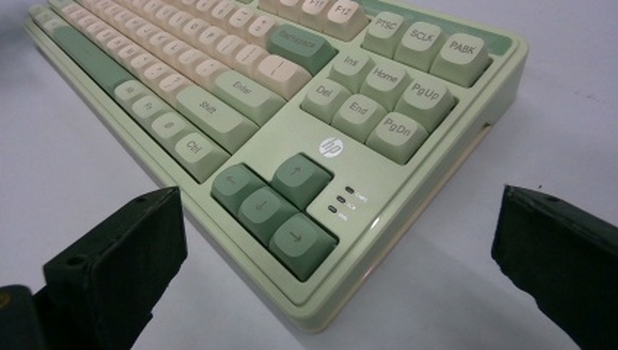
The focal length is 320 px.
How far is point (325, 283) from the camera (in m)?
0.10
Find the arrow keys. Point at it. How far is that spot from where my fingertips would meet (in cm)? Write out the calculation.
Where the fingertips would meet: pixel (333, 193), depth ≈ 11.2 cm
Arrow keys: pixel (273, 203), depth ≈ 11.8 cm
Forward = object depth − fingertip depth = 11.8 − 11.2 = 0.6 cm
Right of the fingertips ≈ -2.2 cm
Down from the fingertips ≈ 0.4 cm
Straight-line distance = √(forward² + right² + down²) = √(0.6² + (-2.2)² + 0.4²) = 2.3 cm
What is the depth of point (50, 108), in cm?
23.5
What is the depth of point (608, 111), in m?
0.14
